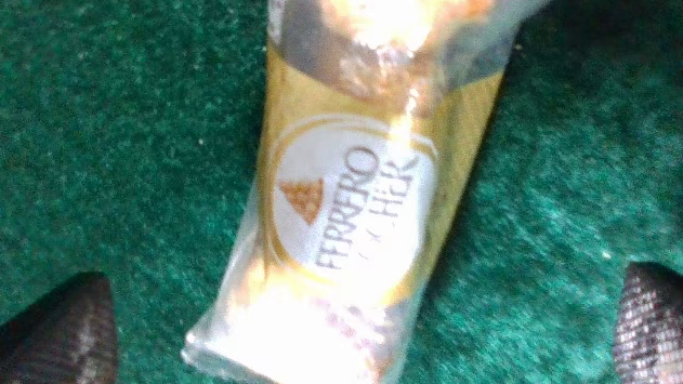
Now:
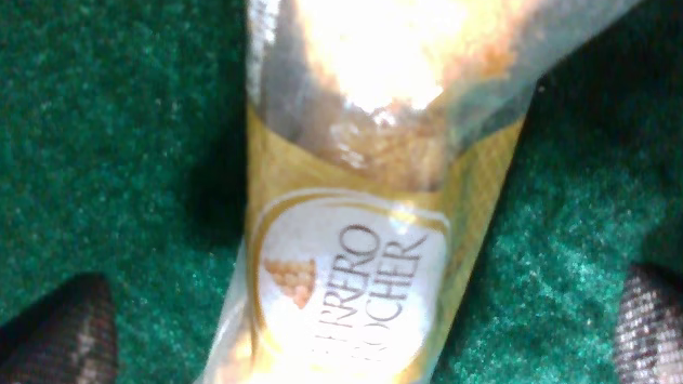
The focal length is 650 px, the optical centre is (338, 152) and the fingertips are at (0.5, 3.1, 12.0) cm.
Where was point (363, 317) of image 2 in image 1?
[362, 233]
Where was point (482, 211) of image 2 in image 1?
[465, 152]
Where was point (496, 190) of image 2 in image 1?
[478, 134]
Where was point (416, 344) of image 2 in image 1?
[406, 263]
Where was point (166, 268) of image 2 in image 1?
[182, 210]
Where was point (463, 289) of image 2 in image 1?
[448, 226]
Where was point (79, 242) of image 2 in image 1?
[104, 185]
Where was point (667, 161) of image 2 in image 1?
[626, 114]
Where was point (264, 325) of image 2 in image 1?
[277, 241]
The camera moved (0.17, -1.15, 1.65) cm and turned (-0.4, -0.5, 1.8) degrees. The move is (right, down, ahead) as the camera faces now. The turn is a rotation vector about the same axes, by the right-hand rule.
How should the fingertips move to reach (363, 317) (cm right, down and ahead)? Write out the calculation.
Match in image 1: (362, 233)
Lens distortion: small
Without the rotation = (362, 233) rotated by (0.4, 0.5, -1.8) degrees = (370, 228)
Disparity in y = 228 - 317 = -89 px
Pixels from centre = 228 - 152 = 76 px
Depth = (focal length × move down - pixels from centre × move ahead) / disparity = (650 × (-1.15) - 76 × 1.65) / (-89) = (-747.5 - 125.4) / (-89) = -872.9 / (-89) = 9.8 cm
Right of the camera = (x - centre x) × depth / focal length = (363 - 338) × 9.8 / 650 = 0.4 cm
Down from the camera = (y - centre y) × depth / focal length = (317 - 152) × 9.8 / 650 = 2.5 cm
Offset = (right, down, depth) - fingertips = (0.4, 2.5, 9.8) - (0.5, 3.1, 12.0) = (-0.1, -0.6, -2.2) cm
Is that point where the fingertips would close? maybe
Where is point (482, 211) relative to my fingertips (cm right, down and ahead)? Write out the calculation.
Match in image 1: (465, 152)
Lens distortion: small
Without the rotation = (465, 152) rotated by (0.4, 0.5, -1.8) degrees = (471, 143)
Disparity in y = 143 - 211 = -68 px
Pixels from centre = 143 - 152 = -9 px
Depth = (focal length × move down - pixels from centre × move ahead) / disparity = (650 × (-1.15) - (-9) × 1.65) / (-68) = (-747.5 - (-14.85)) / (-68) = -732.65 / (-68) = 10.8 cm
Right of the camera = (x - centre x) × depth / focal length = (482 - 338) × 10.8 / 650 = 2.4 cm
Down from the camera = (y - centre y) × depth / focal length = (211 - 152) × 10.8 / 650 = 1.0 cm
Offset = (right, down, depth) - fingertips = (2.4, 1.0, 10.8) - (0.5, 3.1, 12.0) = (1.9, -2.1, -1.2) cm
Is that point where the fingertips would close? no
